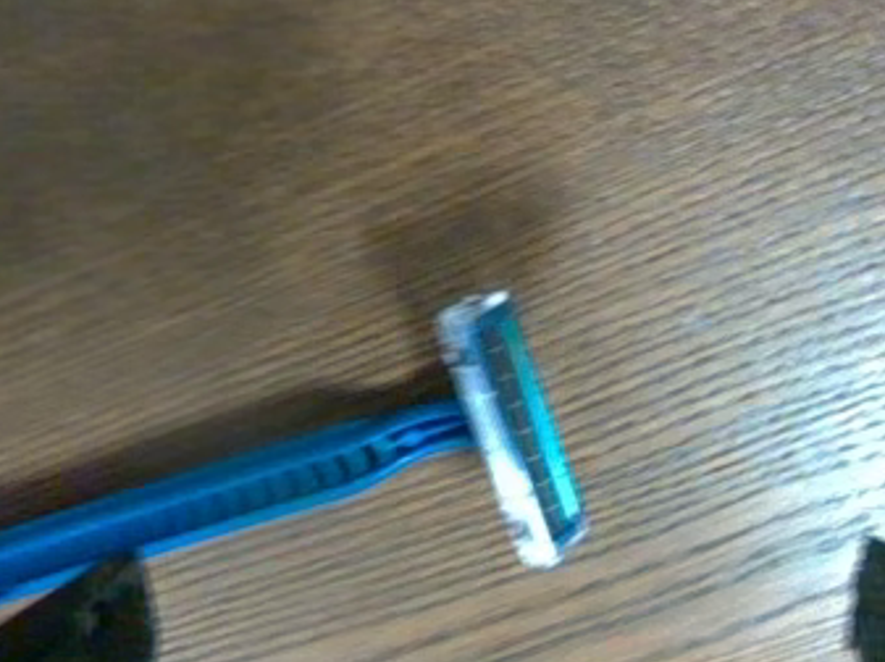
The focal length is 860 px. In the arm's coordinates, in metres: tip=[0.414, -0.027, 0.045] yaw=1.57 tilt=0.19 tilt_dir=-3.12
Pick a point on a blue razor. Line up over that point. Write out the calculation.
Blue razor: pixel (319, 468)
Where the gripper would land: (474, 458)
Error right in the picture ≈ -0.026 m
Error up in the picture ≈ -0.006 m
Picture right, in the arm's axes = (cos(yaw), sin(yaw)) = (cos(1.57), sin(1.57)) = (0.001, 1.000)
Picture up, in the arm's axes = (-sin(yaw), cos(yaw)) = (-1.000, 0.001)
Move = error right × picture right + error up × picture up = -0.026 × (0.001, 1.000) + (-0.006) × (-1.000, 0.001) = (0.006, -0.026) m
Goal = tip + move = (0.414, -0.027) + (0.006, -0.026) = (0.420, -0.053) m
Distance to move = √(0.006² + (-0.026)²) = 0.027 m
Lined up already (within 0.02 m)? 0.027 ≥ 0.02, so no
